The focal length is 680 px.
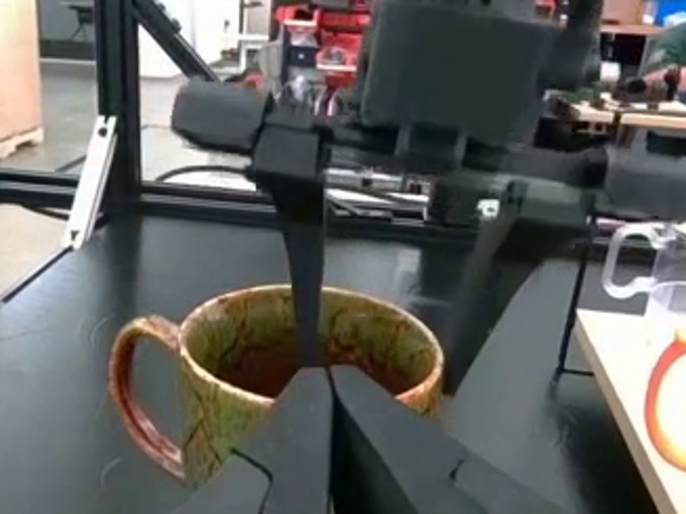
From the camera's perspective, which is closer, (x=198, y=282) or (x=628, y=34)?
(x=198, y=282)

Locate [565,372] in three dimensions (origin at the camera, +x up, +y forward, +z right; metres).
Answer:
(-0.080, 0.487, 0.151)

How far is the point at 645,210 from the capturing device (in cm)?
24.9

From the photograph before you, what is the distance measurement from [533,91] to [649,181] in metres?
0.060

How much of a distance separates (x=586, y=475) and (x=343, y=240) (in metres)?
0.362

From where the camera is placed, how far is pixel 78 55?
13.917 ft

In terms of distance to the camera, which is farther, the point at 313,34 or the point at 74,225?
the point at 313,34

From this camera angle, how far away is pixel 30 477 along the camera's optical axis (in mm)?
325

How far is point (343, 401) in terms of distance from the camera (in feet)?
0.294

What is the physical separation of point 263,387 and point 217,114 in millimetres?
119

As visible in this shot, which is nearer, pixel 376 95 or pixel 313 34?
pixel 376 95

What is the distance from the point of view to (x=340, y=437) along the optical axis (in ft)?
0.283

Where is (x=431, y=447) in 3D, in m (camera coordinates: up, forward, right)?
(-0.021, 0.076, 0.009)

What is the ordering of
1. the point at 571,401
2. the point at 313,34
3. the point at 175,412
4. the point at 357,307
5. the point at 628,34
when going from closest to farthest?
the point at 357,307, the point at 175,412, the point at 571,401, the point at 313,34, the point at 628,34

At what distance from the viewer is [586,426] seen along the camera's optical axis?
1.402ft

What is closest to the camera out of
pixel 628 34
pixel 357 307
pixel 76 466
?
pixel 357 307

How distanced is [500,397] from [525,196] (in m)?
0.228

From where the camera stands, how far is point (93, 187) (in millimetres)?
651

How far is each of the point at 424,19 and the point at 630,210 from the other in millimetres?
98

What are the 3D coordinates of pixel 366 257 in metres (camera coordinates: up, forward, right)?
(0.000, 0.654, 0.020)

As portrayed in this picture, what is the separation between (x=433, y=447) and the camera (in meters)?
0.076

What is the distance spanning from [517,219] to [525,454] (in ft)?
0.640

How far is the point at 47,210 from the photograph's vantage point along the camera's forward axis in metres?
0.782
